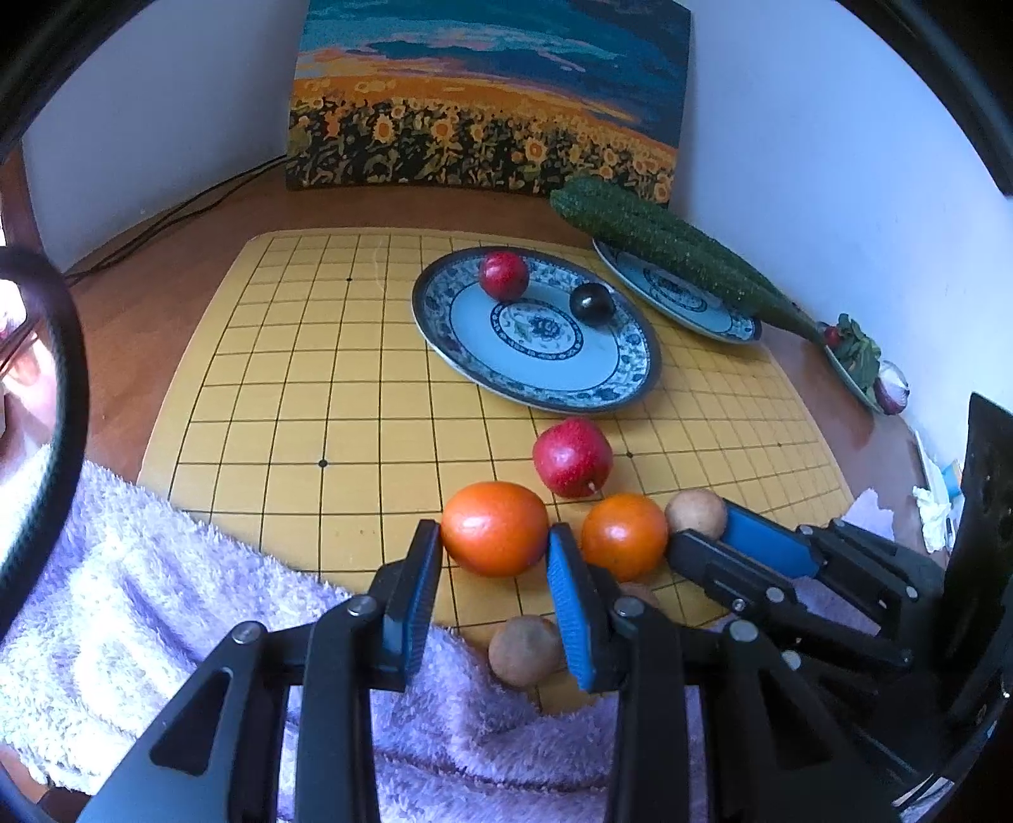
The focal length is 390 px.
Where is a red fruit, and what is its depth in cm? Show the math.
Location: (571, 455)
Edges: (556, 425), (591, 494)
Span in pixels = √((591 - 556)² + (494 - 425)²) = 77 px
Actual span ≈ 3.0 cm
Distance = focal length · actual span / span in pixels = 390 · 3.0 / 77 = 15.2 cm
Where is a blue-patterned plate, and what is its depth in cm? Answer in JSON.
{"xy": [525, 349], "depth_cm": 20.6}
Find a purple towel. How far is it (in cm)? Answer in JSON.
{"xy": [511, 761], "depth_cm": 8.0}
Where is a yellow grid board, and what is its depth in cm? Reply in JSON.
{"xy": [311, 427], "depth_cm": 15.5}
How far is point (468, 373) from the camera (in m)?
0.17
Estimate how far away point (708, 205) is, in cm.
45.9
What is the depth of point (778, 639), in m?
0.08
